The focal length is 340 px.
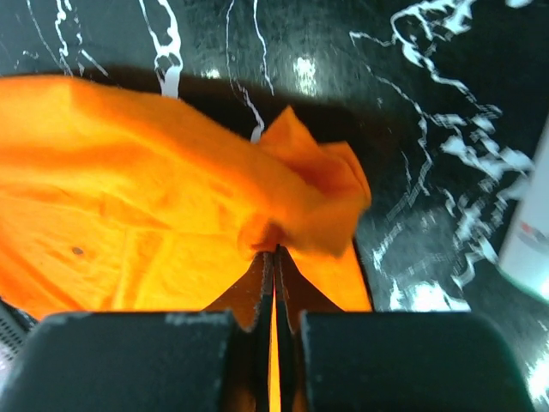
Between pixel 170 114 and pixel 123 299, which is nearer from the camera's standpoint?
pixel 170 114

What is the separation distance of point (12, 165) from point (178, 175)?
0.165 metres

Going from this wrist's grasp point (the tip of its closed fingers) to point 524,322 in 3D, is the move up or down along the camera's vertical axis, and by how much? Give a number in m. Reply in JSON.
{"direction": "down", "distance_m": 0.026}

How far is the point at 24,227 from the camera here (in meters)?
0.322

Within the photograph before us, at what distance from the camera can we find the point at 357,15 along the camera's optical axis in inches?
4.07

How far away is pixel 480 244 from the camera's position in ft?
0.407

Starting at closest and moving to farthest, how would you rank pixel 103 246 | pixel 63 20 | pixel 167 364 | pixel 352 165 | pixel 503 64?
pixel 167 364, pixel 503 64, pixel 352 165, pixel 63 20, pixel 103 246

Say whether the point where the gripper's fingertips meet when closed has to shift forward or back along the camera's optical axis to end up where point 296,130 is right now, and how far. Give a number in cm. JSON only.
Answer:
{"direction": "back", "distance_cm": 2.1}

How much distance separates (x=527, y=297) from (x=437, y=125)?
76 millimetres

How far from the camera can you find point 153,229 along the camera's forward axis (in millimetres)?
208

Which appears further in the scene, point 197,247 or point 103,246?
point 103,246

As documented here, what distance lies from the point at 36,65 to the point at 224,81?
12.9cm

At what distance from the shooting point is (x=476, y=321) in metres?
0.034

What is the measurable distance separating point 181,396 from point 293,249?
10.9 cm

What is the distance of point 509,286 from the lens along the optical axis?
0.128 meters

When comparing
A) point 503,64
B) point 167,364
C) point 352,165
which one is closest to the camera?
point 167,364

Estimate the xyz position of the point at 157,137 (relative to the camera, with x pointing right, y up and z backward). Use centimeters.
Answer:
(-5.2, 3.1, -14.3)

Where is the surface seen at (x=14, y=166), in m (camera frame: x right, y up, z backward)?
(-0.195, 0.032, -0.245)

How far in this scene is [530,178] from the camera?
10.4 cm

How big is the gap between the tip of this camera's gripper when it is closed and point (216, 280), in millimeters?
83

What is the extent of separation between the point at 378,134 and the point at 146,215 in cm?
14.3

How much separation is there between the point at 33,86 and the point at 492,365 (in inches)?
9.45

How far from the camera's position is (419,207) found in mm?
128

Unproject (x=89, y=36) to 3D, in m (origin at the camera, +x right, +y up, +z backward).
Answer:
(-0.090, 0.083, -0.159)

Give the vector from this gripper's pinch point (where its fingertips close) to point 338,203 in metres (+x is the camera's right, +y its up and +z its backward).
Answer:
(0.025, 0.022, 0.019)

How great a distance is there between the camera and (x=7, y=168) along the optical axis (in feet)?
0.823

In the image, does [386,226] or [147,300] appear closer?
[386,226]
